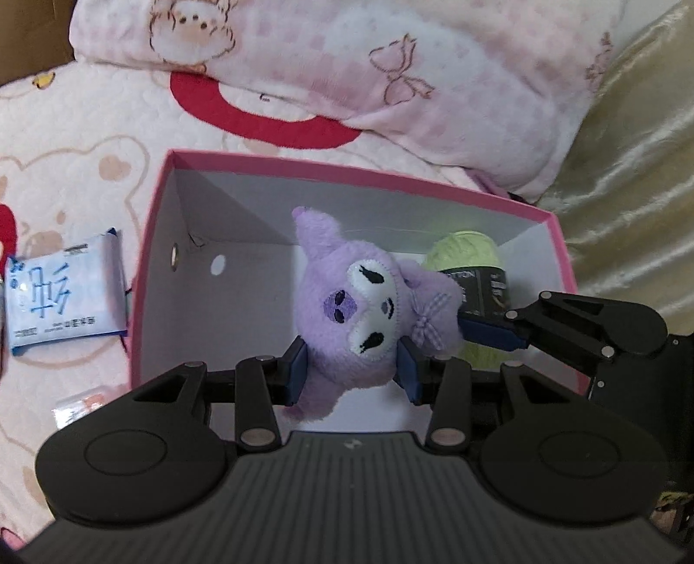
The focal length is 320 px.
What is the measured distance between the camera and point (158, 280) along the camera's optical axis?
14.6 cm

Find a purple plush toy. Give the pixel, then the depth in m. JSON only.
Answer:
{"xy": [347, 312], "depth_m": 0.132}

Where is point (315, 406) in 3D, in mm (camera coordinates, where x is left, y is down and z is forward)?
(16, 62, 135)

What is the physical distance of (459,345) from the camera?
17.2cm

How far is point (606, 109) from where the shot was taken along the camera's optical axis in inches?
17.26

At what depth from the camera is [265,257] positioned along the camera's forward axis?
9.78 inches

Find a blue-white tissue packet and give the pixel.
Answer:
(65, 295)

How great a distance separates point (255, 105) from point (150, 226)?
218 mm

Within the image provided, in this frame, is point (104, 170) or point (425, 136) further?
point (425, 136)

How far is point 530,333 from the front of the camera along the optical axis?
15.0 cm

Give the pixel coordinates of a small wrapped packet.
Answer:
[82, 403]

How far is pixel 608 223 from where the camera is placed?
1.652ft

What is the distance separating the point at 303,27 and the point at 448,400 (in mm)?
307

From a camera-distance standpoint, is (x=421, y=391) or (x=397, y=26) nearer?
(x=421, y=391)

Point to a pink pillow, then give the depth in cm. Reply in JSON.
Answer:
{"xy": [390, 65], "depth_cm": 25.6}

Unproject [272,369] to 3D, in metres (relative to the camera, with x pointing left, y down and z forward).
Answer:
(0.027, 0.035, 0.106)

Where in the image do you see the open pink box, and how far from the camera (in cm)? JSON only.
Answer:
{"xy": [347, 173], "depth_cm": 17.4}

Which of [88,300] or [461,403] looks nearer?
[461,403]

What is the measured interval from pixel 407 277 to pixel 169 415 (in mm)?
129

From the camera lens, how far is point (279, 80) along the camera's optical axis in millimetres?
282

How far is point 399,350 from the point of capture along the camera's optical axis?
130mm

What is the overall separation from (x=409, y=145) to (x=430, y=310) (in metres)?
0.23
